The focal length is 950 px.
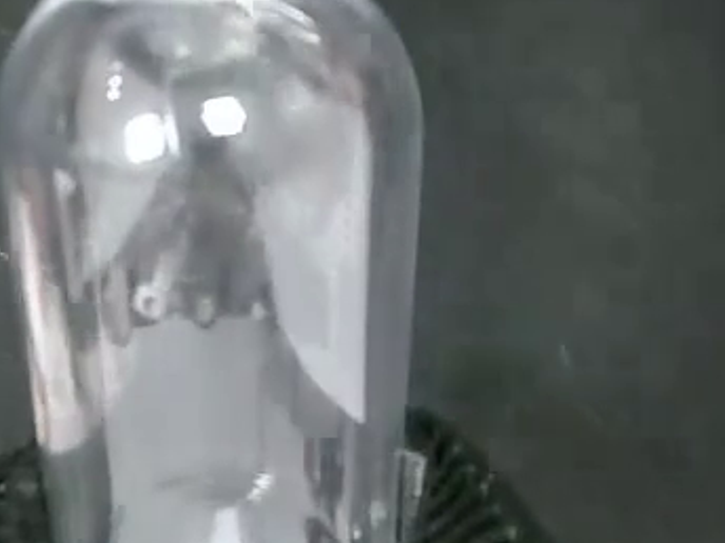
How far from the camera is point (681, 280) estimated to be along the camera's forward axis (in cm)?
15.0

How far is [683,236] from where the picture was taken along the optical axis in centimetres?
14.6

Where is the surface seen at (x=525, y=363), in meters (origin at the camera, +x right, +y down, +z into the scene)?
(0.026, 0.015, 0.154)

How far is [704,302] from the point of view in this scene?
0.151 metres

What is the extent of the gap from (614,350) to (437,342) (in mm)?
28

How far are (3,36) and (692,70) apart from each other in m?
0.091

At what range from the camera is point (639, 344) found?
0.154m

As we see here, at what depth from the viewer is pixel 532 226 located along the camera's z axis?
14.3 centimetres

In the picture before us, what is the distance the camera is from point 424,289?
0.147 m

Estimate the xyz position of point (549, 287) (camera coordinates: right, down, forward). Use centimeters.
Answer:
(2.8, 0.3, 14.9)

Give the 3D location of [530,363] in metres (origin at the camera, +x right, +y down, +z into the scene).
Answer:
(0.026, 0.015, 0.154)

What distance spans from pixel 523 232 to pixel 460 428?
35 millimetres

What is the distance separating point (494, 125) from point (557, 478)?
63 mm

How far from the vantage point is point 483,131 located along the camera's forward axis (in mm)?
135

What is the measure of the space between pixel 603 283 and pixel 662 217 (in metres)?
0.013

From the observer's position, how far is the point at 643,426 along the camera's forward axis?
0.526 feet

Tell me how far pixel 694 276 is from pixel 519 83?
4.2 cm

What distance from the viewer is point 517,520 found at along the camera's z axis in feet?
0.350
